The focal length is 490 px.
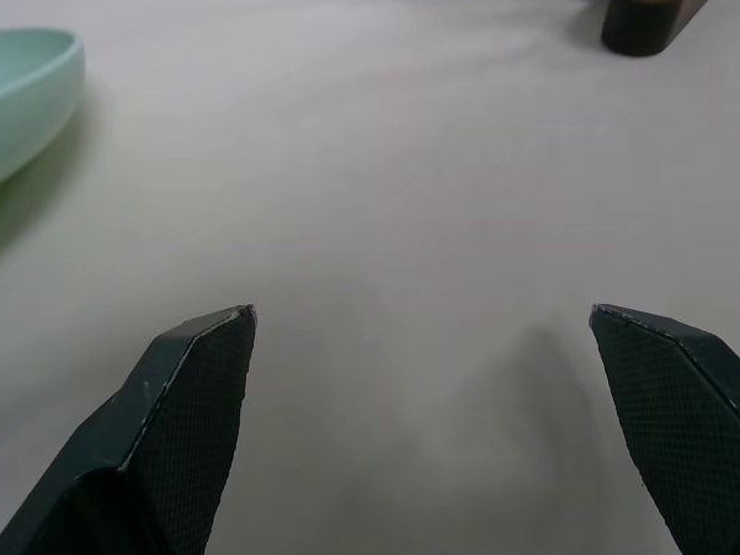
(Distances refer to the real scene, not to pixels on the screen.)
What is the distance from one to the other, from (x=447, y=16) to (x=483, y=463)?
180mm

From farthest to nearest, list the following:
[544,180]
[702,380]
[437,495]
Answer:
[544,180] → [437,495] → [702,380]

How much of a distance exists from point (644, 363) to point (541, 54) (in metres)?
0.138

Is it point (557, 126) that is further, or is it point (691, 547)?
point (557, 126)

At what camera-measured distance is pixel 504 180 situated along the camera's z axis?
0.141 metres

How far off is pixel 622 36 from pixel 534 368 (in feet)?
0.442

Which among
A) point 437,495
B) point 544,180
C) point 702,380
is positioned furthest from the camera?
point 544,180

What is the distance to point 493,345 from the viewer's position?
0.361 feet

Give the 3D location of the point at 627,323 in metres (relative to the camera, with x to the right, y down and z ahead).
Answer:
(0.047, 0.008, 0.086)

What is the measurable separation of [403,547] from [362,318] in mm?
50

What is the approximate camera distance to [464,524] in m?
0.088

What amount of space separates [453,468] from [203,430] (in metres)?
0.049

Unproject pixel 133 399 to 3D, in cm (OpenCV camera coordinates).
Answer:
(-3.1, 1.6, 6.5)

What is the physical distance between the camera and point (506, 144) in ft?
0.494

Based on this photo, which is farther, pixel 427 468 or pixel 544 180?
pixel 544 180

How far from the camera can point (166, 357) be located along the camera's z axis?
71mm

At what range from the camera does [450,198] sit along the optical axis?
0.139 m

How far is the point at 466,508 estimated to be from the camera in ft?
0.295

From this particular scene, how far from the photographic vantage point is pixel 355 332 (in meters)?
0.115

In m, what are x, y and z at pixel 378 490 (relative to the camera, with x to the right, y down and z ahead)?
(0.002, 0.041, 0.093)

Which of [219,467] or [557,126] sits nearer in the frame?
[219,467]

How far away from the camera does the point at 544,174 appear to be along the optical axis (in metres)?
0.141
